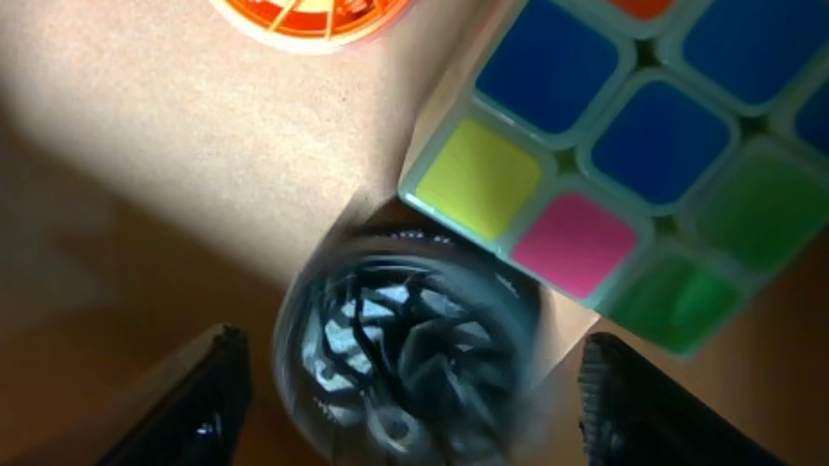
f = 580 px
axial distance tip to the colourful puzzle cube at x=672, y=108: 0.012 metres
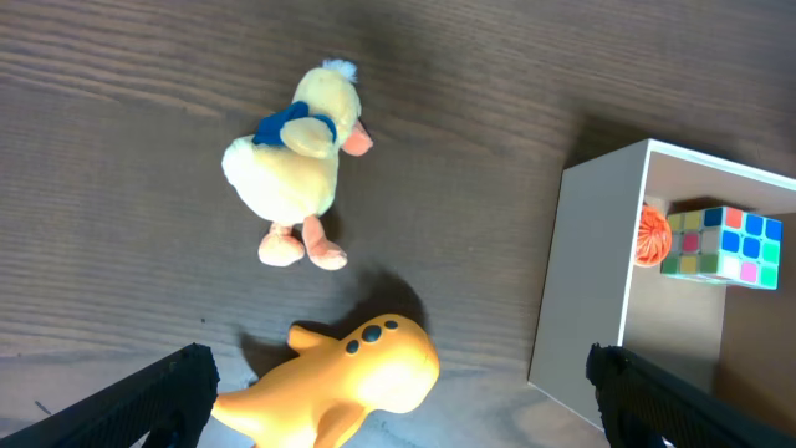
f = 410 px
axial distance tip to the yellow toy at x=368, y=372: 0.119 metres
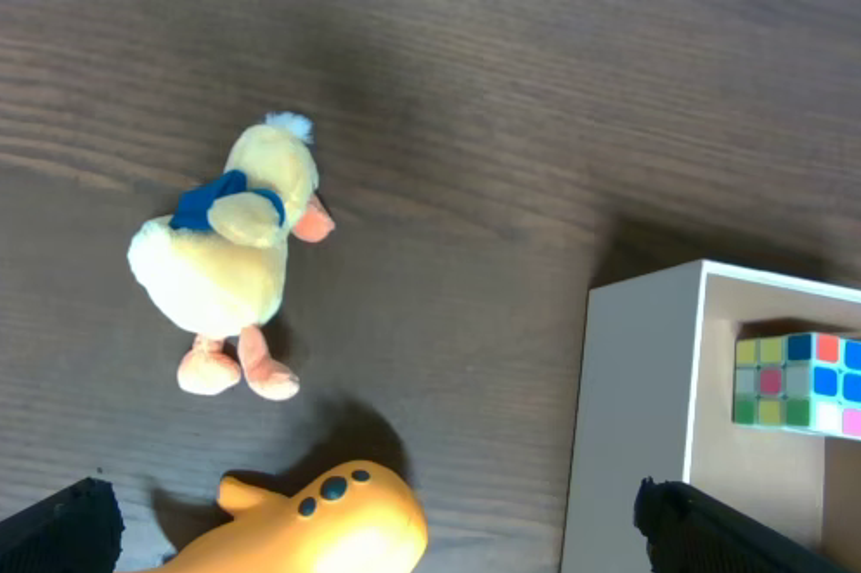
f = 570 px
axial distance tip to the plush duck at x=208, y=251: 0.178 metres
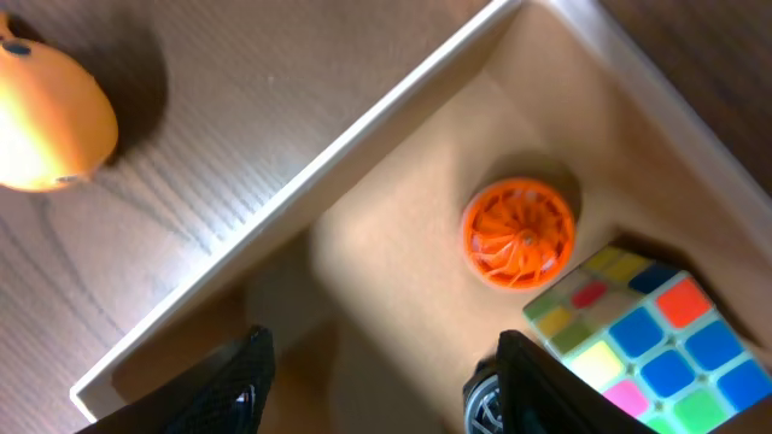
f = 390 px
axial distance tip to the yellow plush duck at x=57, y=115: 0.095 metres
